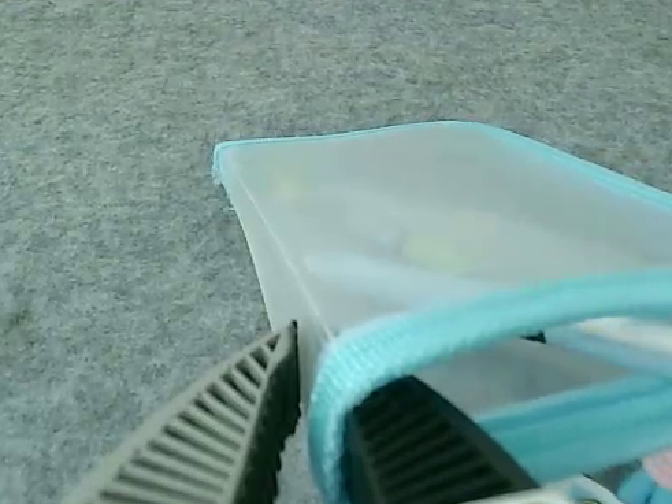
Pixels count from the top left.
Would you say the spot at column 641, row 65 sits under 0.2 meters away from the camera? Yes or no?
no
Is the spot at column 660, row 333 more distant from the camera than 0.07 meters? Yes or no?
yes
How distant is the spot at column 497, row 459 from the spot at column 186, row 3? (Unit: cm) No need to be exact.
32 centimeters
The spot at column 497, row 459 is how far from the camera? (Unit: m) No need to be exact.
0.09 meters
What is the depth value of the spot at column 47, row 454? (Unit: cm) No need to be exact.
21 centimeters
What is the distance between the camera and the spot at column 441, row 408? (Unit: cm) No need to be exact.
11 centimeters
